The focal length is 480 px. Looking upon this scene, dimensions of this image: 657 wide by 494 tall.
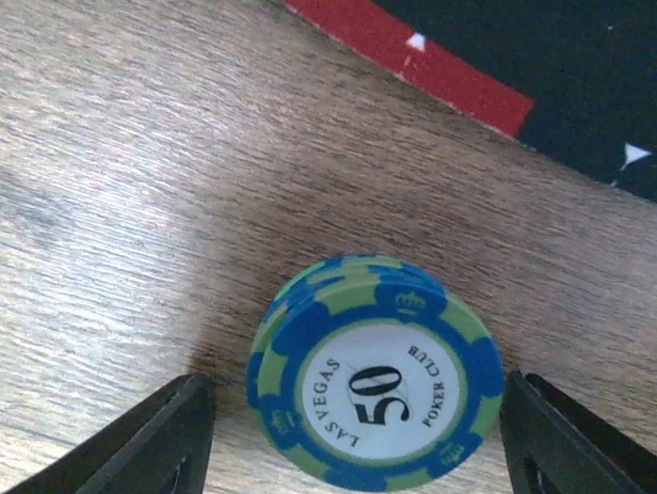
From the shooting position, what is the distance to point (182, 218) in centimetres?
8.7

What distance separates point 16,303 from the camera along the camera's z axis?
0.305 ft

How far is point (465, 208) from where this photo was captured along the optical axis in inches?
3.37

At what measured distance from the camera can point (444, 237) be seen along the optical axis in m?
0.087

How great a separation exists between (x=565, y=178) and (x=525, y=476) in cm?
5.4

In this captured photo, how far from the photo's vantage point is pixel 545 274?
89 mm

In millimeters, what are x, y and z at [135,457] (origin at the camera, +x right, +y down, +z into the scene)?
(-27, 29, 68)

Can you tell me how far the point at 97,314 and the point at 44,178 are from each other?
27 mm

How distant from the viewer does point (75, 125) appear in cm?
8.2

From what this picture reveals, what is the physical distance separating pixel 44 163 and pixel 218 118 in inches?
1.24

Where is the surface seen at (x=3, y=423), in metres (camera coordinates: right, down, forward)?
(-0.066, 0.036, 0.102)

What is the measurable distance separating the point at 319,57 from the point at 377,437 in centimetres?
6.5

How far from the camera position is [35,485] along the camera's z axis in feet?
0.192

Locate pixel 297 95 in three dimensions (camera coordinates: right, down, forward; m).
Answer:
(-0.005, -0.025, 0.080)

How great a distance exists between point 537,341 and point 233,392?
0.202 feet

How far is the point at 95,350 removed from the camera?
0.096 metres

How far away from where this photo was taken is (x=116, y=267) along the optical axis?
0.090 m
